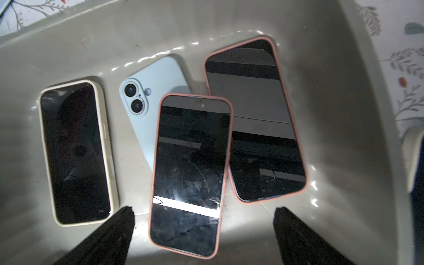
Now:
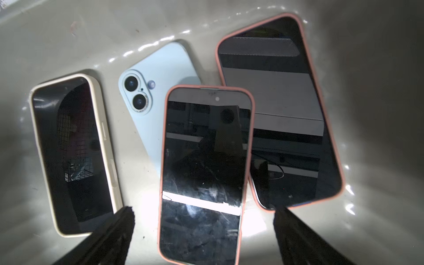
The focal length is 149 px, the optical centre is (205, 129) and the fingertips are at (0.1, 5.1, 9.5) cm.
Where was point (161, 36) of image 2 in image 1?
[157, 51]
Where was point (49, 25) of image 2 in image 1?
[63, 41]
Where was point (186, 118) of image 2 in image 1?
[183, 124]
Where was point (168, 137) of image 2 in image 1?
[168, 142]
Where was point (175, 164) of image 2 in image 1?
[166, 161]
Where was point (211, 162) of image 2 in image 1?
[197, 159]
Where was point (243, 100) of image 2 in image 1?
[223, 107]
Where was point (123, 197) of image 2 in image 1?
[118, 190]
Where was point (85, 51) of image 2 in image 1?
[91, 61]
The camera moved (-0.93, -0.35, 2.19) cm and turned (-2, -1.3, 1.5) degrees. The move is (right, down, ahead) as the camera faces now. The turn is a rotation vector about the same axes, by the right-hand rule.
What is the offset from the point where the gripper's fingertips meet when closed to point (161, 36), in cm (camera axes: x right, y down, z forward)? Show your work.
Match in image 1: (157, 51)
Lens distortion: small
With the camera's turn undone = (157, 51) rotated by (2, 1.3, -1.5) degrees = (158, 46)
Disparity in y = 46 - 36 = 10 px
Pixels from centre = 46 - 129 = -83 px
Depth = (focal length * move down - pixels from centre * move ahead) / disparity = (149 * (-0.35) - (-83) * 2.19) / 10 = (-52.15 - (-181.77)) / 10 = 129.62 / 10 = 13.0 cm
Right of the camera ~ -3.9 cm
Down from the camera ~ -7.6 cm
From the fingertips = (right, down, depth) - fingertips = (-3.9, -7.6, 13.0) - (0.1, 5.1, 9.5) = (-4.0, -12.7, 3.5) cm
If I closed now, would that point be between the fingertips? no
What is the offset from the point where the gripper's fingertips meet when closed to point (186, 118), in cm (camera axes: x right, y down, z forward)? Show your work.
Match in image 1: (183, 124)
Lens distortion: small
With the camera's turn undone = (183, 124) rotated by (2, 1.3, -1.5) degrees = (186, 119)
Disparity in y = 119 - 118 = 1 px, too small to triangulate
Estimated depth ~ 12.5 cm
Right of the camera = (x - centre x) * depth / focal length = (186 - 205) * 12.5 / 149 = -1.6 cm
Down from the camera = (y - centre y) * depth / focal length = (118 - 129) * 12.5 / 149 = -0.9 cm
From the fingertips = (right, down, depth) - fingertips = (-1.6, -0.9, 12.5) - (0.1, 5.1, 9.5) = (-1.7, -6.0, 3.0) cm
If I closed now, would that point be between the fingertips? no
